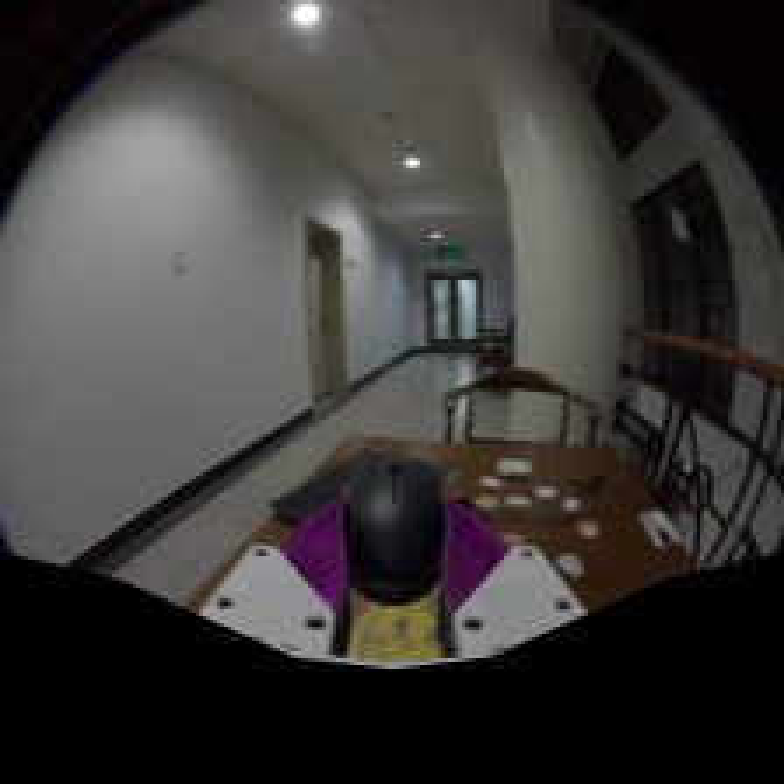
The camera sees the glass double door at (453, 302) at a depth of 696 centimetres.
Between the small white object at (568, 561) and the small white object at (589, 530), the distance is 9 centimetres.
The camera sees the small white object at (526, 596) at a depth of 7 centimetres.
